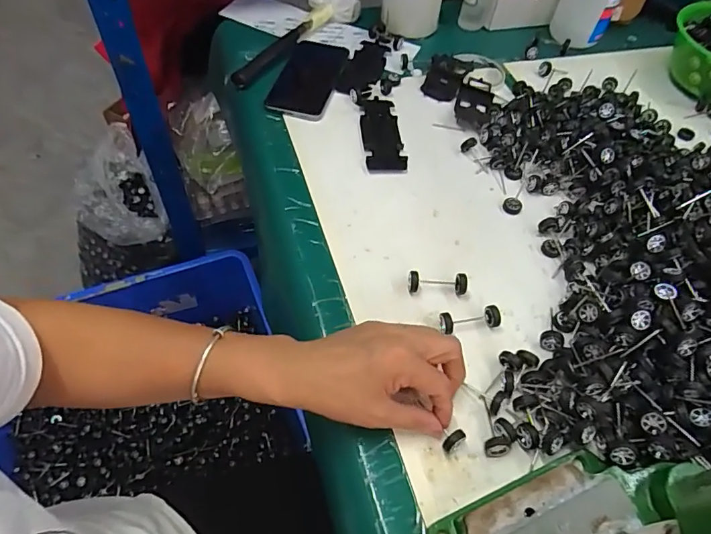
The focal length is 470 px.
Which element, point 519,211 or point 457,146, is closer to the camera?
point 519,211

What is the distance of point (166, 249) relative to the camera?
1223 millimetres

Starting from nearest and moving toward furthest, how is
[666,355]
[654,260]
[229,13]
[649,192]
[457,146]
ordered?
[666,355] → [654,260] → [649,192] → [457,146] → [229,13]

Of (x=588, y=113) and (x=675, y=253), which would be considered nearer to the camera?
(x=675, y=253)

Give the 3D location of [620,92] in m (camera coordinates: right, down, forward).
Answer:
(0.369, -0.243, 0.657)

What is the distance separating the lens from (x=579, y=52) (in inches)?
28.84

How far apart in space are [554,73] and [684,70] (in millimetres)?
185

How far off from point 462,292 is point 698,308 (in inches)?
7.71

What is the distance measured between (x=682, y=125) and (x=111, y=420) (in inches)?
44.38

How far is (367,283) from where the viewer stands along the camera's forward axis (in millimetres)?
445

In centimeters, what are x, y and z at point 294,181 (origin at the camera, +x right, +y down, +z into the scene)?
(-6.9, -9.6, 52.8)

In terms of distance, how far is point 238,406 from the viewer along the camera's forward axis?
3.296 ft

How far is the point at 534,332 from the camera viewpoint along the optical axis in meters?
0.44

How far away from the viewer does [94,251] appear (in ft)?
4.00

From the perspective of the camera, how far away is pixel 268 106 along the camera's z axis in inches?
22.93

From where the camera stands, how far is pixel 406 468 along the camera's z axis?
357 millimetres

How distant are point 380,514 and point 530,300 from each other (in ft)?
0.79

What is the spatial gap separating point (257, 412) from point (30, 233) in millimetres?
1013

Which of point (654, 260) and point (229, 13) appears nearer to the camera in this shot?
point (654, 260)

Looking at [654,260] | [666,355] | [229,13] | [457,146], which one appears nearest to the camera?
[666,355]

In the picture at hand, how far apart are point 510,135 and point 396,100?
153mm

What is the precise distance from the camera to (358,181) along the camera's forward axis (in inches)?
20.80

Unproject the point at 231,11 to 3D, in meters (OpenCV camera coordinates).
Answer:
(-0.192, -0.395, 0.727)
